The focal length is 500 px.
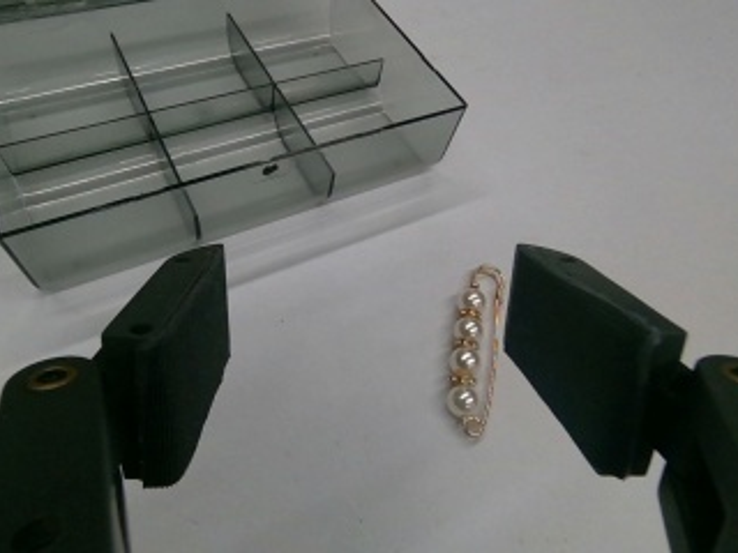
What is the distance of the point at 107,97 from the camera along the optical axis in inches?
9.43

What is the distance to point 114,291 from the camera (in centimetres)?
19.0

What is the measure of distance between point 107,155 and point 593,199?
0.24 metres

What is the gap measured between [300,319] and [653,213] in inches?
7.47

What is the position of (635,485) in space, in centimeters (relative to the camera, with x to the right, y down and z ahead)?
(9.7, 7.6, 18.7)

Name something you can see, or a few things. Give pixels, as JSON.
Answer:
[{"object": "clear grey compartment box", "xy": [192, 127]}]

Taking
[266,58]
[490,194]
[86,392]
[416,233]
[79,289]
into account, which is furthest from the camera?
[266,58]

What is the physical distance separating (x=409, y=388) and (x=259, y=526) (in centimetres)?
7.1

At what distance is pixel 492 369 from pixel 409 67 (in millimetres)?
143

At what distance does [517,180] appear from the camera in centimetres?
25.8

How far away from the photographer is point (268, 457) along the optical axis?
0.17 metres

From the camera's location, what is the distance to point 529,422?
192mm

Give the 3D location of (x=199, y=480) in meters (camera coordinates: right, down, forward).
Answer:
(-0.056, 0.067, 0.161)

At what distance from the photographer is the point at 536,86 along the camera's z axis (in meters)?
0.30

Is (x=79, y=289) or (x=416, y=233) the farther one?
(x=416, y=233)

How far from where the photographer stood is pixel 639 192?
10.59 inches

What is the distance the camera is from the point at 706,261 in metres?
0.25
